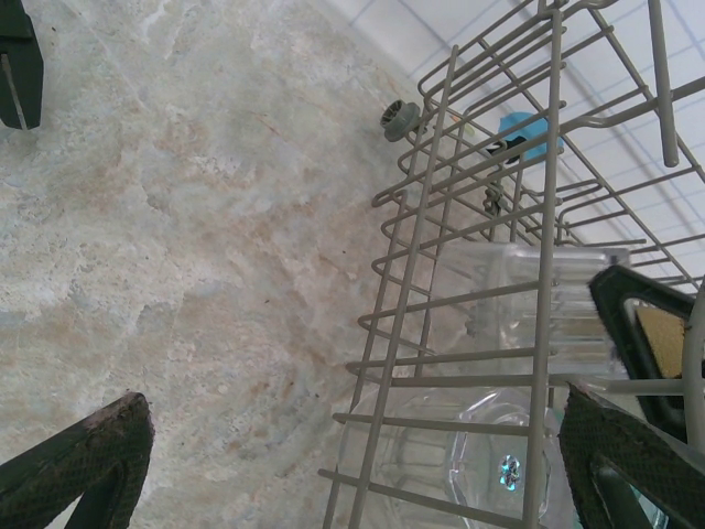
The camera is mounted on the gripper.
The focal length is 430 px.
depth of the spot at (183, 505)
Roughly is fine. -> 22cm
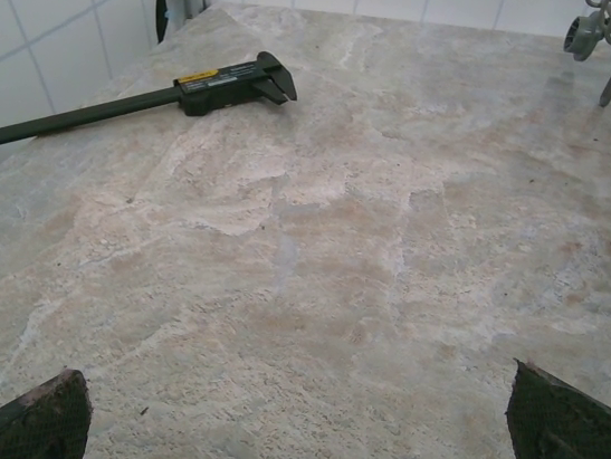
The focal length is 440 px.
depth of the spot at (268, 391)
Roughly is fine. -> 15cm
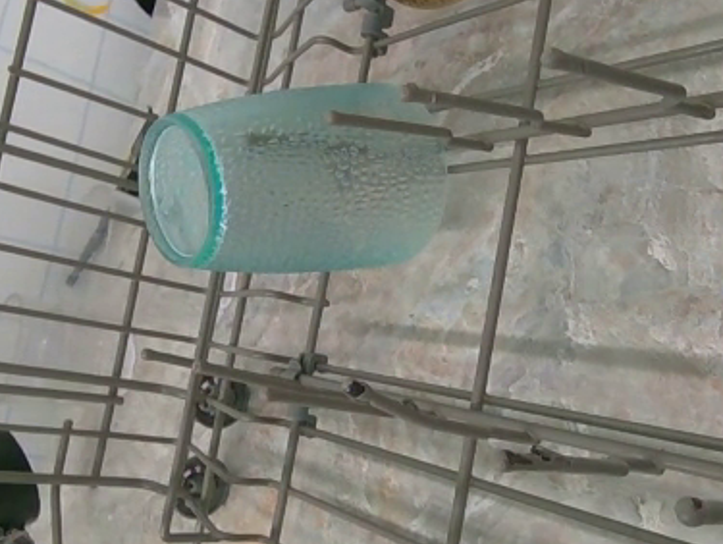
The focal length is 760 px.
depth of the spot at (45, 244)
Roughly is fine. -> 77cm
